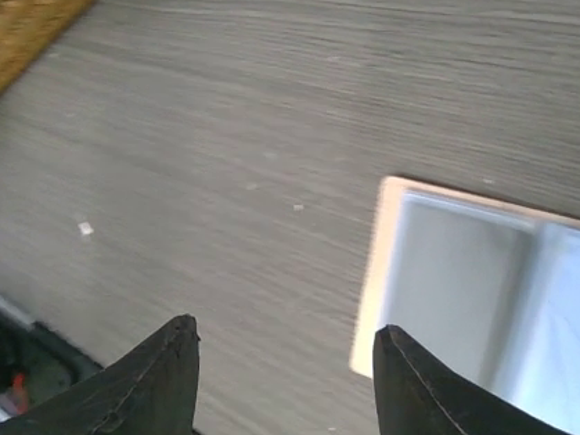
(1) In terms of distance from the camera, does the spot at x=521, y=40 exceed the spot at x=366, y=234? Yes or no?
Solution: No.
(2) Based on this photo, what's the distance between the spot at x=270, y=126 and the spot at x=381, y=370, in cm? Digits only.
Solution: 22.3
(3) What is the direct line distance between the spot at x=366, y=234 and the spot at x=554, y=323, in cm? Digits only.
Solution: 9.9
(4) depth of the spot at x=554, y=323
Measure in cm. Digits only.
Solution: 24.6
